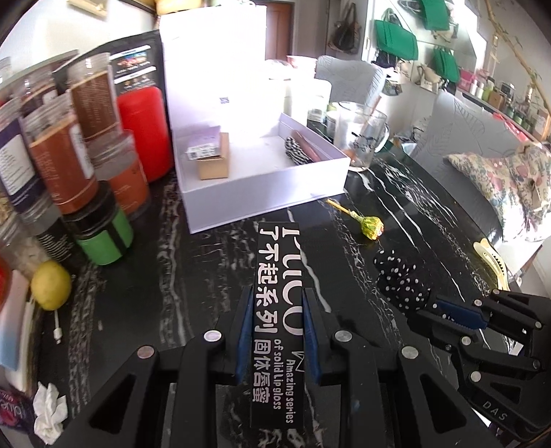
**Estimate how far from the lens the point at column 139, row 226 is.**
25.9 centimeters

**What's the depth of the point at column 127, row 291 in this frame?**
19.2 centimeters

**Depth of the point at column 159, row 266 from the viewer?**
21.8 centimeters

